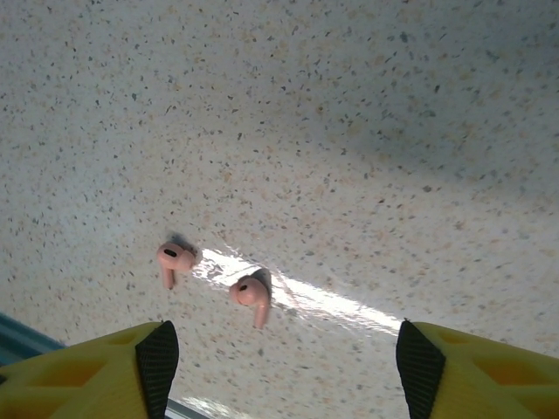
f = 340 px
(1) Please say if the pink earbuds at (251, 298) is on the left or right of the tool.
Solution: Left, I think.
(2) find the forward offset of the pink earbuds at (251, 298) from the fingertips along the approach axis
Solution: Approximately 8.4 centimeters.
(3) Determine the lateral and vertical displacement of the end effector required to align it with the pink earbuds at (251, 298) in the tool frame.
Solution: It's 1.8 centimeters left and 5.7 centimeters down in the gripper's frame.
